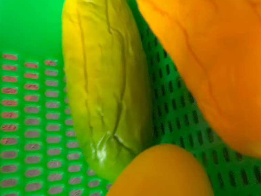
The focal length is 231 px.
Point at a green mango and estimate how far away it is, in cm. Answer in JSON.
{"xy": [106, 78], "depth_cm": 12.5}
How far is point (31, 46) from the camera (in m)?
0.15
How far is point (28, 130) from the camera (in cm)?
13.7
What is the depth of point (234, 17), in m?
0.08
